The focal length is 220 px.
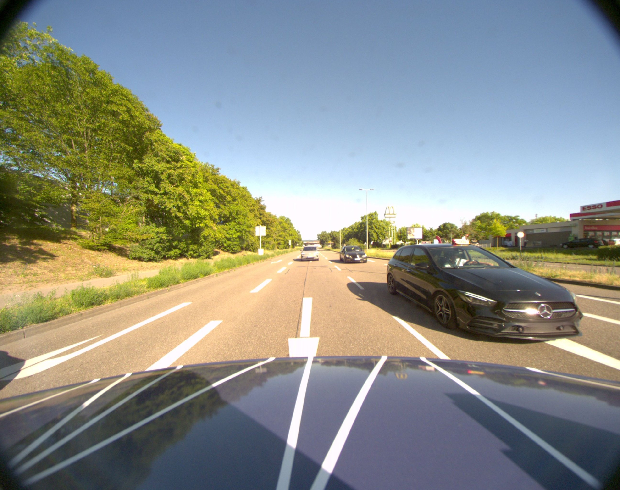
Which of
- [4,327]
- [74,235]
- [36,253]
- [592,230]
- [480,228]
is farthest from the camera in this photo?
[480,228]

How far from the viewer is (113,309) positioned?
19.6 feet

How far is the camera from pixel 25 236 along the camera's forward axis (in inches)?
432

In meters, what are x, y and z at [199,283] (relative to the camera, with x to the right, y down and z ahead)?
(-5.34, 1.72, 10.46)

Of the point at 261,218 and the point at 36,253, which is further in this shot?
the point at 261,218

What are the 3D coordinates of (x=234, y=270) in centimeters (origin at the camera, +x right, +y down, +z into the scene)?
(-534, 160, 1517)

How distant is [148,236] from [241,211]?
1763 centimetres

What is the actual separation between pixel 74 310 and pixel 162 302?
7.06 ft

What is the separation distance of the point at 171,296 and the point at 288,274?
6.15 meters

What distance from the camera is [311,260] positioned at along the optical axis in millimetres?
24226

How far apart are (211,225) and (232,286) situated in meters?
12.5

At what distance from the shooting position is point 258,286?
9.49 m

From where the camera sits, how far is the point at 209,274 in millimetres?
11573

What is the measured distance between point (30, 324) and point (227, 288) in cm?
541

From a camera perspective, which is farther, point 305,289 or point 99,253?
point 99,253

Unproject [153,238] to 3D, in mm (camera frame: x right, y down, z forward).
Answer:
(-10317, -551, 14237)

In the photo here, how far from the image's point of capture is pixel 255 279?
37.9 feet

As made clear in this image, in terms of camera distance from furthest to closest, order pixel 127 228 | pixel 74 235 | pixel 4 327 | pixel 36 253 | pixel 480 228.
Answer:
pixel 480 228
pixel 127 228
pixel 74 235
pixel 36 253
pixel 4 327

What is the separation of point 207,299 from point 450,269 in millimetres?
7432

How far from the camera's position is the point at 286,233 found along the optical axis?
7370 centimetres

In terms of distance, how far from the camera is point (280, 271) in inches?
570

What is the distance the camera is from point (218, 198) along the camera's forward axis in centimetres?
2960
